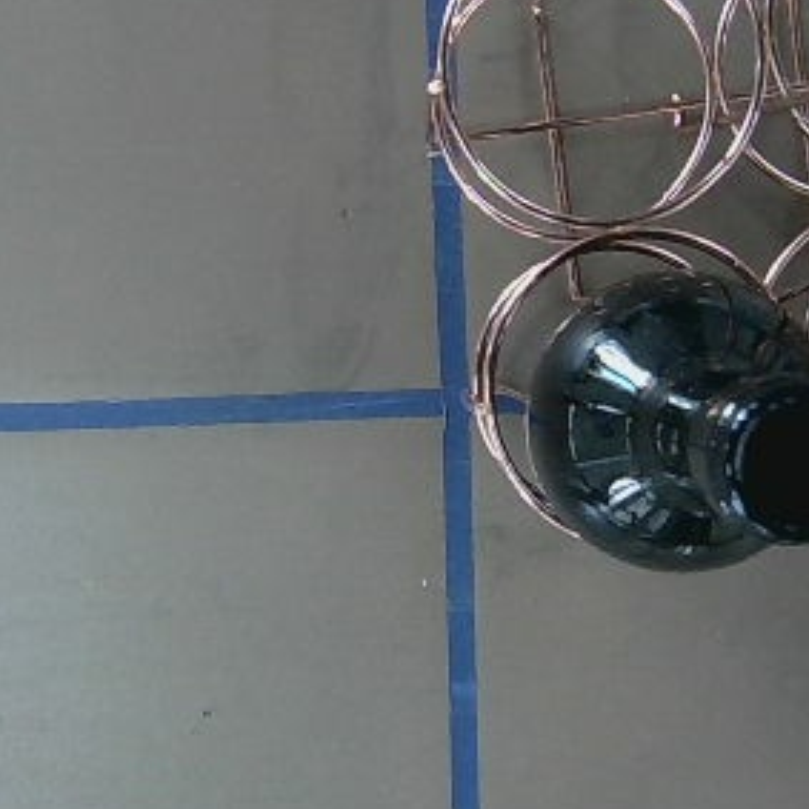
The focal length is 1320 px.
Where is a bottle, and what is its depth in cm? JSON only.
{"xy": [696, 441], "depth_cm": 24.1}
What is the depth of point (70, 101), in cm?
46.4
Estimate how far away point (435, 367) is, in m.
0.468
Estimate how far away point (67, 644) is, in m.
0.475
